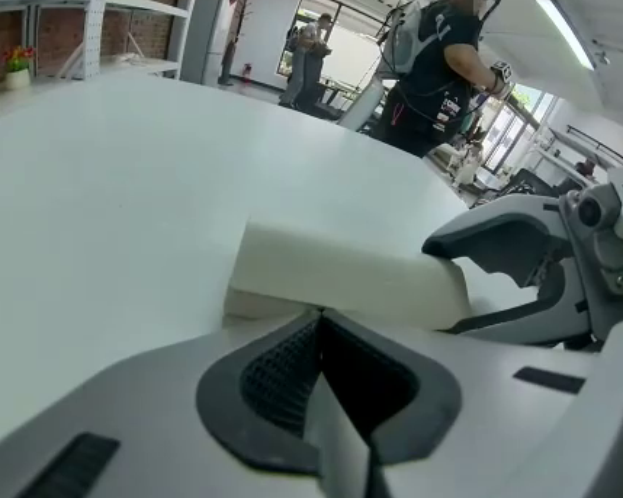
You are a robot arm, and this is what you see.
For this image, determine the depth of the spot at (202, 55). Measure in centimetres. 174.8 cm
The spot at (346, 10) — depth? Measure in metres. 2.999 m
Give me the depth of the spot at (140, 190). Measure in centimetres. 14.8 cm
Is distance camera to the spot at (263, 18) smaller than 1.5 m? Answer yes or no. no
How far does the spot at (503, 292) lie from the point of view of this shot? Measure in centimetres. 22.6 cm
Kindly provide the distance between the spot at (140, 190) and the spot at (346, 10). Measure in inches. 229.5 in
